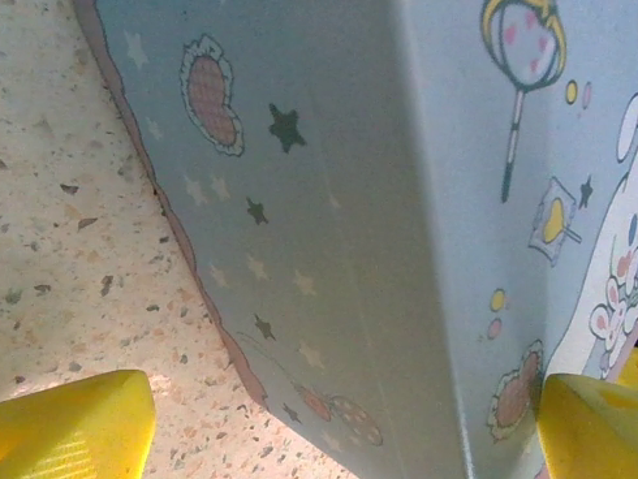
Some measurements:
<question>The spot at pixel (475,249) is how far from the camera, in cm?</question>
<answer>about 6.2 cm</answer>
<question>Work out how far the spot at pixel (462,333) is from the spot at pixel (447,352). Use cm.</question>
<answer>about 0.3 cm</answer>
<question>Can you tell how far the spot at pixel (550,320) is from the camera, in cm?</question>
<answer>about 8.6 cm</answer>
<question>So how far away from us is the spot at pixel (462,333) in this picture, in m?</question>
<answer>about 0.065 m</answer>
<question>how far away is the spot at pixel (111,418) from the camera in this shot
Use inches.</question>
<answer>about 3.2 in</answer>
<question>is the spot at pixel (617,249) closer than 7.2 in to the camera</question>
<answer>yes</answer>
